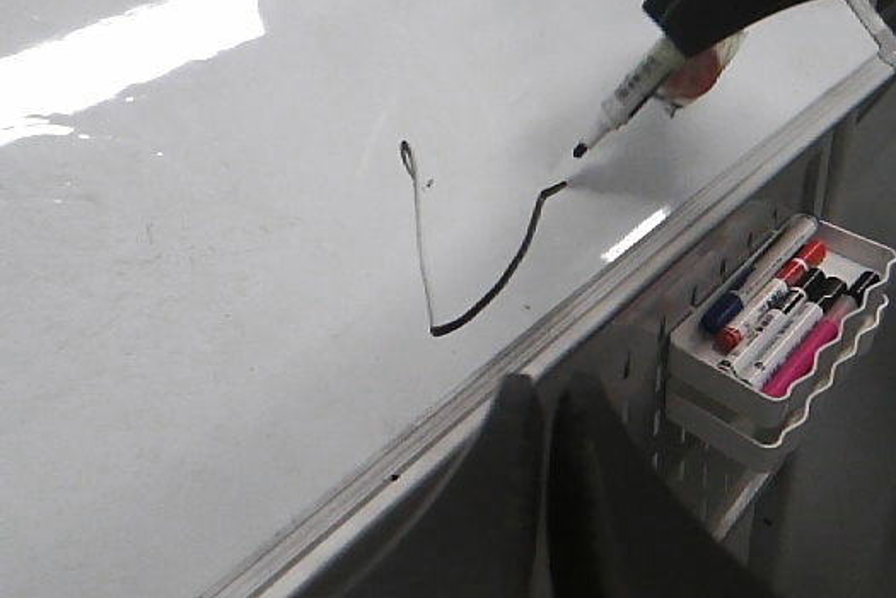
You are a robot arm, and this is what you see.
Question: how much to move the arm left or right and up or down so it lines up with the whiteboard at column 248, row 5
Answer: 117 millimetres left and 24 millimetres up, then it's aligned.

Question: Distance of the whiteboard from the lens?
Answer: 341 millimetres or so.

